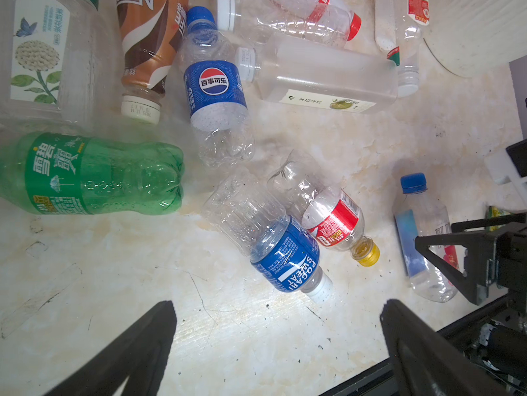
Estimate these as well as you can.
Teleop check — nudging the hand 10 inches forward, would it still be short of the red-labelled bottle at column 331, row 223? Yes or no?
no
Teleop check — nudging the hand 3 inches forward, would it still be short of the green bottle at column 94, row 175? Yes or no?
yes
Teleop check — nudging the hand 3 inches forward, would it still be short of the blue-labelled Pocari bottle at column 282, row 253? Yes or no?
yes
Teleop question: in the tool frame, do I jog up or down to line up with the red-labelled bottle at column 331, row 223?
down
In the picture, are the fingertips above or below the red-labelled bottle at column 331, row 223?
below
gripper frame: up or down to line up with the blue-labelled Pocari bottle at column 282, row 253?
down
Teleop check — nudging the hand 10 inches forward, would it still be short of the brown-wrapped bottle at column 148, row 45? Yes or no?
no
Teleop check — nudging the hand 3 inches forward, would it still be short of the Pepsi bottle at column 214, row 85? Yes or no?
yes
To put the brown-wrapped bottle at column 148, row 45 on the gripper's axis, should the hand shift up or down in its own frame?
up
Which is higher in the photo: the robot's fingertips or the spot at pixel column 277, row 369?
the robot's fingertips
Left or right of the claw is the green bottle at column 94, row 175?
left
